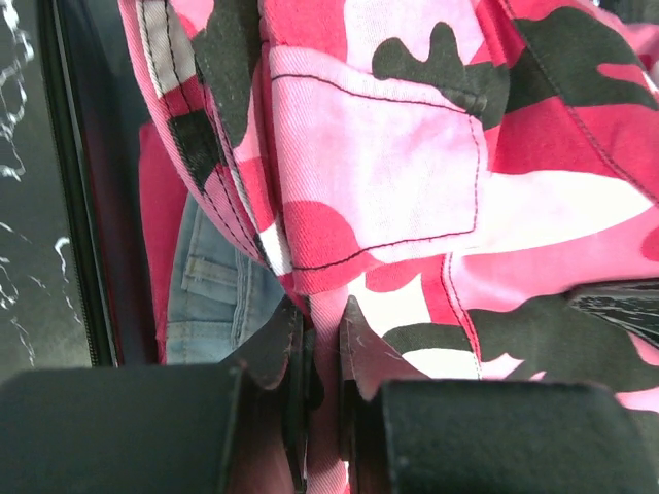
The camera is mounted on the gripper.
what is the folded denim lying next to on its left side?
It's next to a piece of plain red fabric.

Along the viewing direction, how far away is the pink camouflage garment at <412, 175>? No need to be exact. Say it as you would aloud.
fifteen centimetres

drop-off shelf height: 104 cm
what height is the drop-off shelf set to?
The drop-off shelf height is 104 cm.

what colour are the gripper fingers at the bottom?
The gripper fingers are black.

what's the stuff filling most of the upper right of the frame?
It's a piece of camouflage-patterned fabric, likely a garment.

Quick one: depth of the spot at <370, 257>? No need to be exact. Say it as you would aloud.
thirteen centimetres

